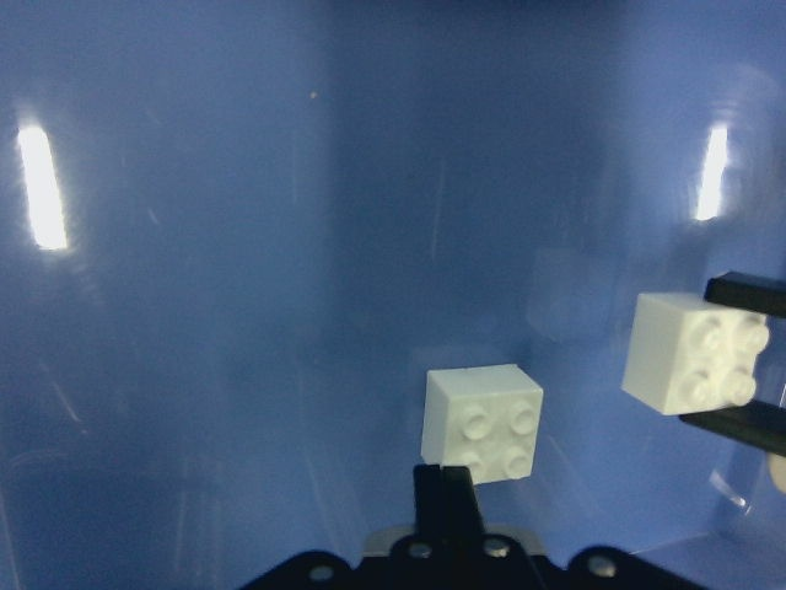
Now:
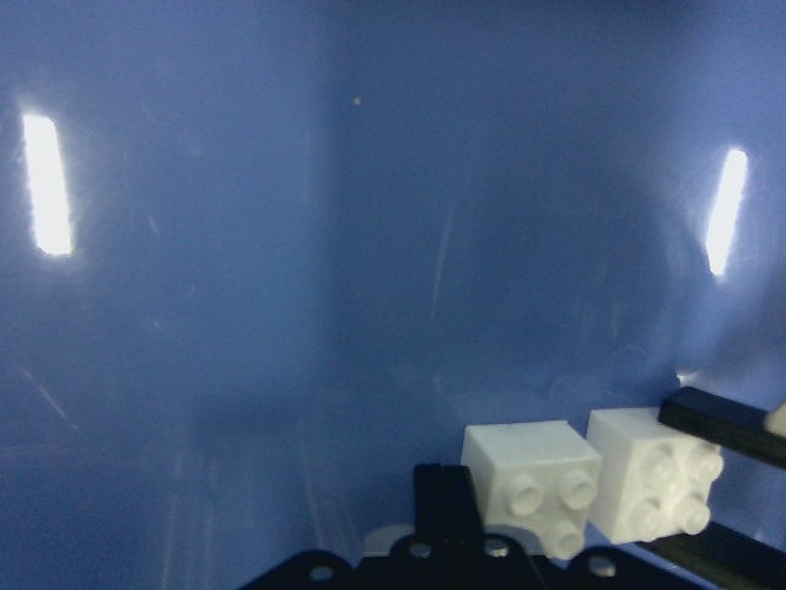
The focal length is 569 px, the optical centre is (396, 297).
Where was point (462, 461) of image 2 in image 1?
[426, 402]
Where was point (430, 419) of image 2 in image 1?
[395, 367]
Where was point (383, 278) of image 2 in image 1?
[345, 245]
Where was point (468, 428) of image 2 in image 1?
[430, 372]
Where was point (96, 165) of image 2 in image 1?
[96, 162]
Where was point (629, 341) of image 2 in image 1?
[566, 290]
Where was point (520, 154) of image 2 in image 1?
[454, 133]
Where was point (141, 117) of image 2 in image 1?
[131, 120]
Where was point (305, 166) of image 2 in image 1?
[270, 153]
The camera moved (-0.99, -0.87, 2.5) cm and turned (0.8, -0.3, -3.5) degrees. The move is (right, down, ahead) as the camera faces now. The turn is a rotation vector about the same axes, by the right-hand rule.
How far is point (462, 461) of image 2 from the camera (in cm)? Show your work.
Match in image 1: (426, 402)
Lens distortion: small
Without the rotation = (426, 402) rotated by (-0.8, 0.3, 3.5) degrees = (422, 412)
Parallax in y = 412 - 461 = -49 px
Pixels from centre = 412 - 297 = 115 px
Depth = (focal length * move down - pixels from centre * move ahead) / parallax = (569 * (-0.87) - 115 * 2.5) / (-49) = (-495.03 - 287.5) / (-49) = -782.53 / (-49) = 16.0 cm
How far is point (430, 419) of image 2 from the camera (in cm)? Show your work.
Match in image 1: (395, 367)
Lens distortion: small
Without the rotation = (395, 367) rotated by (-0.8, 0.3, 3.5) degrees = (393, 375)
Parallax in y = 375 - 419 = -44 px
Pixels from centre = 375 - 297 = 78 px
Depth = (focal length * move down - pixels from centre * move ahead) / parallax = (569 * (-0.87) - 78 * 2.5) / (-44) = (-495.03 - 195) / (-44) = -690.03 / (-44) = 15.7 cm
